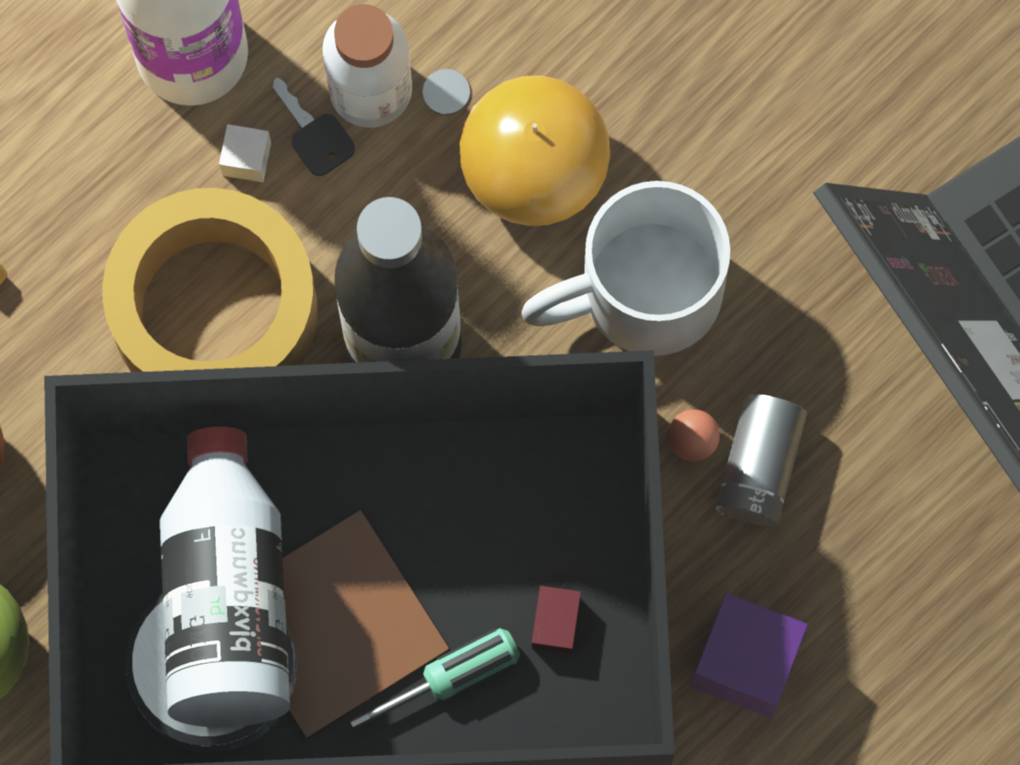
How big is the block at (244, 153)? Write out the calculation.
Physical size ≈ 2.6 cm
Endpoints: (240, 178), (250, 128)
Apparent size = √((250 - 240)² + (178 - 128)²) = 51 px
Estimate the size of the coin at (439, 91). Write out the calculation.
Physical size ≈ 2.5 cm
Endpoints: (422, 91), (469, 91)
Apparent size = 469 - 422 = 47 px
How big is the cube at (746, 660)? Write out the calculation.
Physical size ≈ 5.2 cm
Endpoints: (731, 701), (766, 609)
Apparent size = √((766 - 731)² + (701 - 609)²) = 98 px
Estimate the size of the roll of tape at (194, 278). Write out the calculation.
Physical size ≈ 10.7 cm
Endpoints: (103, 282), (311, 274)
Apparent size = √((311 - 103)² + (282 - 274)²) = 208 px
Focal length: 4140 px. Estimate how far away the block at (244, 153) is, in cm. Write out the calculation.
Distance from the camera = focal length · physical size / apparent size = 4140 · 2.6 / 51 = 211.1 cm
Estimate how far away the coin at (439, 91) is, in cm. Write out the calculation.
Distance from the camera = focal length · physical size / apparent size = 4140 · 2.5 / 47 = 220.2 cm
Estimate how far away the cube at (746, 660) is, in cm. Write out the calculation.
Distance from the camera = focal length · physical size / apparent size = 4140 · 5.2 / 98 = 219.7 cm
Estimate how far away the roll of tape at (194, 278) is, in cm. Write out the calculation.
Distance from the camera = focal length · physical size / apparent size = 4140 · 10.7 / 208 = 213.0 cm
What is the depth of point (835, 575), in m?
2.131
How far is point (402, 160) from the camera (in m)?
2.183
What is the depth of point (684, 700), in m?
2.117
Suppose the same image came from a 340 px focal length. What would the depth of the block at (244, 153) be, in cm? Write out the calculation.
Distance from the camera = focal length · physical size / apparent size = 340 · 2.6 / 51 = 17.3 cm
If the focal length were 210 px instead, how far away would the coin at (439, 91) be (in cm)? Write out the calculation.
Distance from the camera = focal length · physical size / apparent size = 210 · 2.5 / 47 = 11.2 cm
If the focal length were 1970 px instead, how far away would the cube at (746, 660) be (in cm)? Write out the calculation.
Distance from the camera = focal length · physical size / apparent size = 1970 · 5.2 / 98 = 104.5 cm
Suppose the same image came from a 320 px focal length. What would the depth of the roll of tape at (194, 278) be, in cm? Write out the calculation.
Distance from the camera = focal length · physical size / apparent size = 320 · 10.7 / 208 = 16.5 cm
